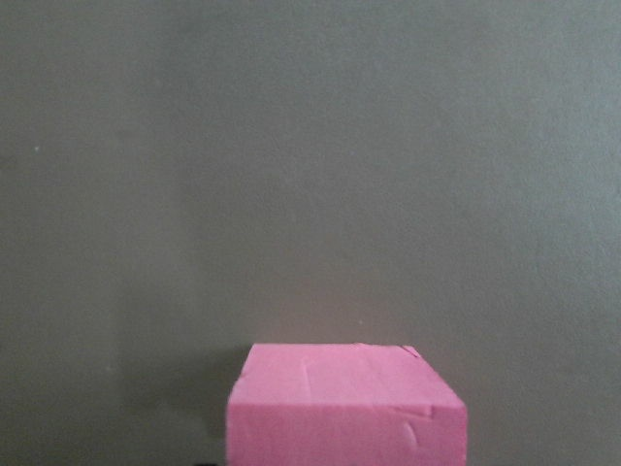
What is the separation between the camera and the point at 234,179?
0.571ft

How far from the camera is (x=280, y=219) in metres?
0.175

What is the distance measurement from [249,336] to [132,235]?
0.060 m

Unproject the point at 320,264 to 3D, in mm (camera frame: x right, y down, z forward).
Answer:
(3, 13, 175)

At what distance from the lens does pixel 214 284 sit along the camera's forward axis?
0.174 meters

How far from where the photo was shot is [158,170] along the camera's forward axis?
0.173m

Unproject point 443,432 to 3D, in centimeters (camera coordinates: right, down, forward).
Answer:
(3.4, 5.2, 11.6)

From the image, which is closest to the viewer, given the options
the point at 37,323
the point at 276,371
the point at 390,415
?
the point at 390,415

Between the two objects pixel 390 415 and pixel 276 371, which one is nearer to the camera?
pixel 390 415

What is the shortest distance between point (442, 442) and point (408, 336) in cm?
6.2

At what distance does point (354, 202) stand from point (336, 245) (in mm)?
18

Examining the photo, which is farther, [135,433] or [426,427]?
[135,433]

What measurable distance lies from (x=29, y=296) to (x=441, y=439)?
0.155 metres

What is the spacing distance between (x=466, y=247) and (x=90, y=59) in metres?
0.163

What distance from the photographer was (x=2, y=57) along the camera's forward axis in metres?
0.171

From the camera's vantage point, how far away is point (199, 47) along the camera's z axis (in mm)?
174

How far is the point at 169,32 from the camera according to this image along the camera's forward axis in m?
0.173

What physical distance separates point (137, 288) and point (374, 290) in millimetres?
92

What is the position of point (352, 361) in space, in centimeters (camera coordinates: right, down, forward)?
(1.4, 4.5, 15.4)

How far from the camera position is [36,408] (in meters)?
0.171

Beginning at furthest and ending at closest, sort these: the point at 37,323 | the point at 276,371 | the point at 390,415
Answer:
the point at 37,323, the point at 276,371, the point at 390,415

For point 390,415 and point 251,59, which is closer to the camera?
point 390,415

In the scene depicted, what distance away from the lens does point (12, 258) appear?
0.171 metres
